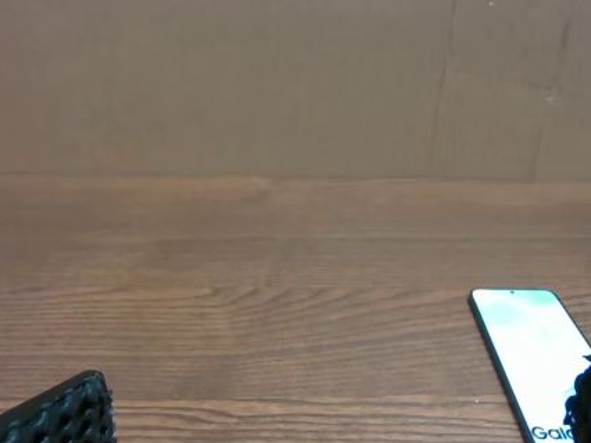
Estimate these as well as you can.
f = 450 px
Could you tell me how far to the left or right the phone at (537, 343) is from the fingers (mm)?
right: 157
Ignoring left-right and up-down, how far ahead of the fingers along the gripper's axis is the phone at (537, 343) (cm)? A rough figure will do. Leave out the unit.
20
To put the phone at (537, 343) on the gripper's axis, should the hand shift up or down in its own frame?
down
